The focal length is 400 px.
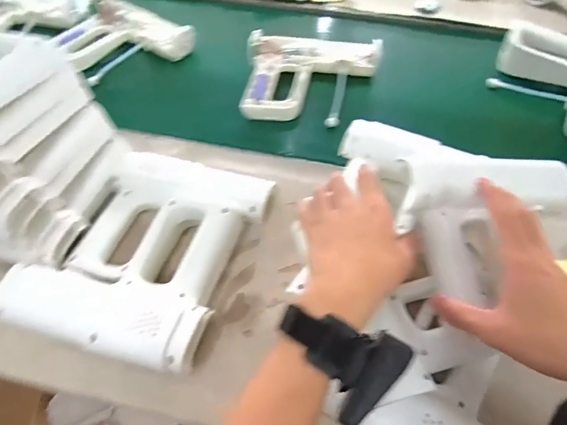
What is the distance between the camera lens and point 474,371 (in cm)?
37.9

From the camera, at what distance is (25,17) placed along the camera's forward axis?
0.729 meters

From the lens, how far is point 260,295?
0.447m

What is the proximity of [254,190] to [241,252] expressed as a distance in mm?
79

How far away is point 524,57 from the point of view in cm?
67.4

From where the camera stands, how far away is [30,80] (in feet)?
1.263

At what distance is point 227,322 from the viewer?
1.412 feet

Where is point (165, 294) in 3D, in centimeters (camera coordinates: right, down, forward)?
(-11.8, 8.2, 40.0)

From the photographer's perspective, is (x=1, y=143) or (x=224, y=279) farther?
(x=224, y=279)

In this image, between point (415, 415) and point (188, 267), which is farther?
point (188, 267)

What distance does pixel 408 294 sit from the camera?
0.397 metres

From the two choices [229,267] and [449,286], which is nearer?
[449,286]

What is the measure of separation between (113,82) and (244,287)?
47.0 centimetres

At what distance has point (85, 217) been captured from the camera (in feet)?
1.581

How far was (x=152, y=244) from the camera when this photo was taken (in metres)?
0.439

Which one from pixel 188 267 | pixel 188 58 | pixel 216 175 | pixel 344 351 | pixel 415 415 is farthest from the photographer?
pixel 188 58

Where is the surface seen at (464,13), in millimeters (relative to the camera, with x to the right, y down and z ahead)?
(372, -409, 813)

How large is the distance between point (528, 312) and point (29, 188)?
1.463ft

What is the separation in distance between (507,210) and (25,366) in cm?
49.4

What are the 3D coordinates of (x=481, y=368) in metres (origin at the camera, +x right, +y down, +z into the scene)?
(0.190, 0.149, 0.380)

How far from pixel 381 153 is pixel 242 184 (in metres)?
0.171

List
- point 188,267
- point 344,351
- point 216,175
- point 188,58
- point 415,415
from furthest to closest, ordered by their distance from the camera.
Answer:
point 188,58
point 216,175
point 188,267
point 415,415
point 344,351

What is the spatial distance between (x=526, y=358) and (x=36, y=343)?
1.537ft
